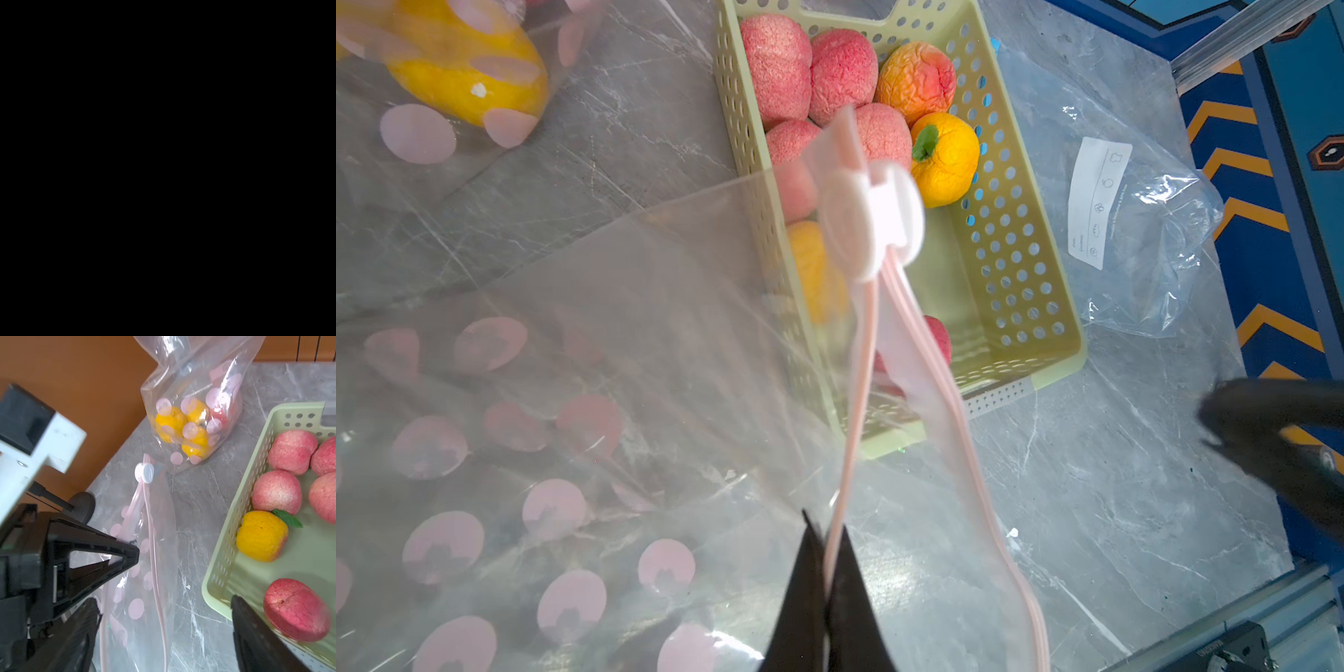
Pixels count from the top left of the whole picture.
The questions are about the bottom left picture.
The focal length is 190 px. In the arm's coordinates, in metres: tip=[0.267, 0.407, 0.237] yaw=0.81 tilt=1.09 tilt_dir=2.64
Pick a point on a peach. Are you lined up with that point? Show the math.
Peach: at (296, 609)
Going straight down, the gripper lands at: (231, 621)
Gap right in the picture ~ 0.074 m
Gap up in the picture ~ 0.009 m
Picture right, in the arm's axes = (cos(yaw), sin(yaw)) = (cos(0.81), sin(0.81)) = (0.689, 0.724)
Picture up, in the arm's axes = (-sin(yaw), cos(yaw)) = (-0.724, 0.689)
Move = gap right * picture right + gap up * picture up = 0.074 * (0.689, 0.724) + 0.009 * (-0.724, 0.689) = (0.044, 0.060) m
Target = tip + move = (0.267, 0.407) + (0.044, 0.060) = (0.311, 0.467) m
Distance to move = sqrt(0.044**2 + 0.060**2) = 0.074 m
Lined up (within 0.02 m)? 0.074 >= 0.02, so no
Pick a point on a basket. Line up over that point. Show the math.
Basket: at (221, 568)
Going straight down, the gripper lands at: (231, 621)
Gap right in the picture ~ 0.003 m
Gap up in the picture ~ 0.056 m
Picture right, in the arm's axes = (cos(yaw), sin(yaw)) = (cos(0.81), sin(0.81)) = (0.689, 0.724)
Picture up, in the arm's axes = (-sin(yaw), cos(yaw)) = (-0.724, 0.689)
Move = gap right * picture right + gap up * picture up = 0.003 * (0.689, 0.724) + 0.056 * (-0.724, 0.689) = (-0.038, 0.041) m
Target = tip + move = (0.267, 0.407) + (-0.038, 0.041) = (0.229, 0.448) m
Distance to move = sqrt((-0.038)**2 + 0.041**2) = 0.056 m
Lined up before the move (within 0.02 m)? 0.056 >= 0.02, so no
